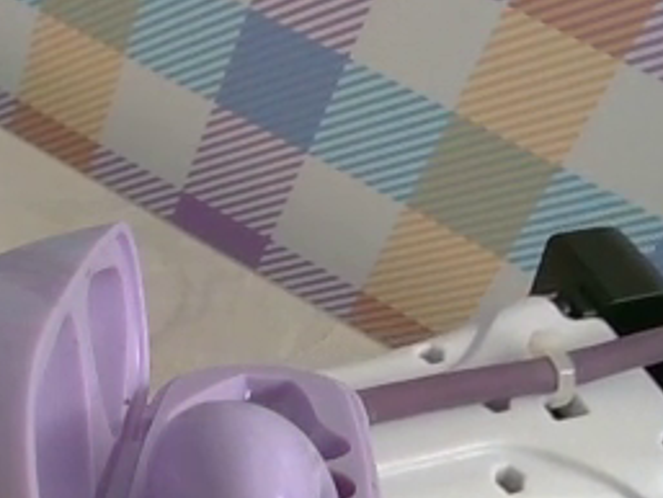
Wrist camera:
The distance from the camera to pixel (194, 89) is 0.830 meters.
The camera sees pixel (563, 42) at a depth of 0.720 meters.
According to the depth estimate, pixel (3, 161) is 0.782 meters from the camera.
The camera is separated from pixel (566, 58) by 0.724 meters.
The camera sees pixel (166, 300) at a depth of 0.723 meters.
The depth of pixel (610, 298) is 0.234 meters.
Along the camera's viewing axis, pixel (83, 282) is 0.081 meters out.
